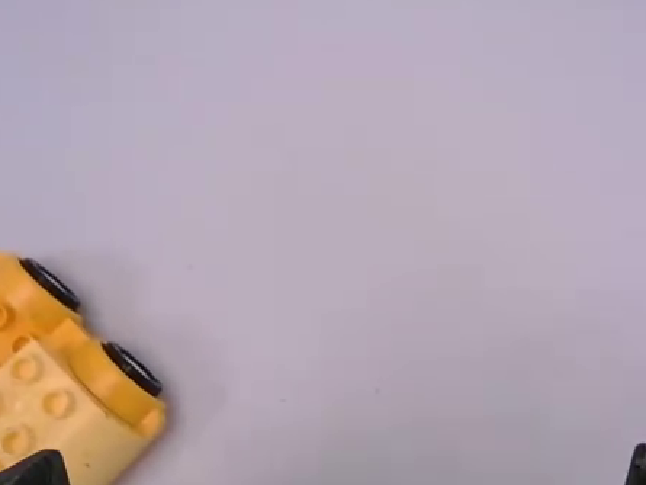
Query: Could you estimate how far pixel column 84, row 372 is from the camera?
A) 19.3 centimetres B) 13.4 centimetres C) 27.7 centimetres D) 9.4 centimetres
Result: A
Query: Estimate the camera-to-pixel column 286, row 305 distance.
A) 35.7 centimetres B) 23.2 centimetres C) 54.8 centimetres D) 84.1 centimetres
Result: B
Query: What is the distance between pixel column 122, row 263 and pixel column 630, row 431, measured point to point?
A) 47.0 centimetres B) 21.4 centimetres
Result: B
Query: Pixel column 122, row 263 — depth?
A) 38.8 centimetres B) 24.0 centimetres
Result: B
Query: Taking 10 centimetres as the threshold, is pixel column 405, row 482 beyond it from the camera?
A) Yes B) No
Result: A
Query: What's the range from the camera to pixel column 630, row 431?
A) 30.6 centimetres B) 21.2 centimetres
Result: B
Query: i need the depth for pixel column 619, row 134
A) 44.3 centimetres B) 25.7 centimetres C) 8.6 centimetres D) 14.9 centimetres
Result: B
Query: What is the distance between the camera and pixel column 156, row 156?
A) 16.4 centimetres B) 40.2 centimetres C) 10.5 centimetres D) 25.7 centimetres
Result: D
